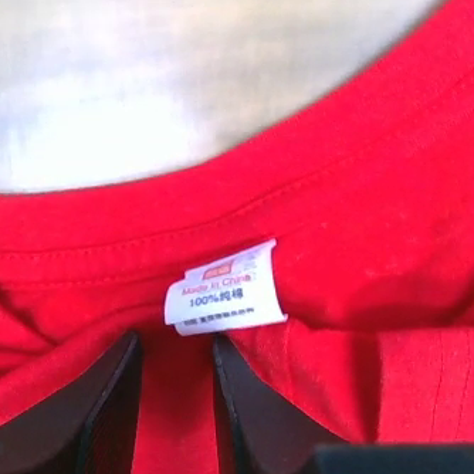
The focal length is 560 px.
- How far in front of the end effector tip, along its axis, is the red cloth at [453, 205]?
- 1.6 centimeters
- Relative to the TCP, is the white label off to the right?
(A) Yes
(B) No
- A
- Is the gripper lined up with the red cloth to within 3.1 centimeters?
(A) Yes
(B) No
- B
